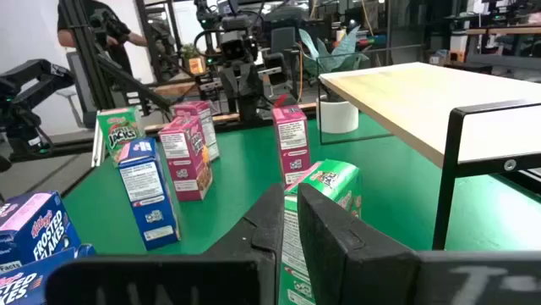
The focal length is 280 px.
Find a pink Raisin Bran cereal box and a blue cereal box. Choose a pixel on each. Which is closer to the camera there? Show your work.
Pink Raisin Bran cereal box: at (288, 115), depth ~ 39.2 cm
Blue cereal box: at (139, 166), depth ~ 30.3 cm
Comparison: 30.3 < 39.2
Closer to the camera: blue cereal box
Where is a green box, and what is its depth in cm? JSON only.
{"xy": [333, 176], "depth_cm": 21.8}
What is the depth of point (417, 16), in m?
4.435
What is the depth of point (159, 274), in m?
0.035
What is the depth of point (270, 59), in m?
0.548
